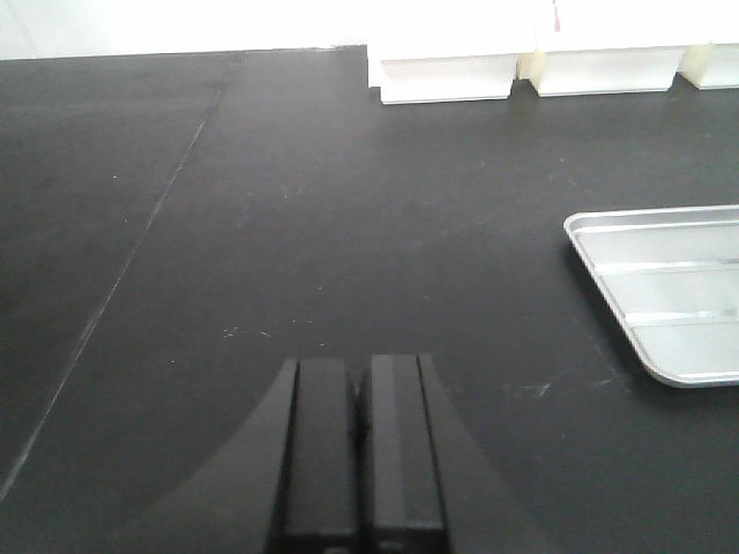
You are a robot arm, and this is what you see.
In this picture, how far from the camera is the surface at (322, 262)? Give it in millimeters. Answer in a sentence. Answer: I'd estimate 371 mm.
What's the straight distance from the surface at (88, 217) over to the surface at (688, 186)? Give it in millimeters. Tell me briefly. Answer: ~443 mm
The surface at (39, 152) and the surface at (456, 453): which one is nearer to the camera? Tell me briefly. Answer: The surface at (456, 453).
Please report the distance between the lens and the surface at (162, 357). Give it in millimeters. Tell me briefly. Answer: Estimated at 309 mm.
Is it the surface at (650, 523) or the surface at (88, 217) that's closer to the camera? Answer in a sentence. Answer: The surface at (650, 523) is closest.
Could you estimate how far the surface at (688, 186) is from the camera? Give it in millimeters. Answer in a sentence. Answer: It's roughly 423 mm from the lens.
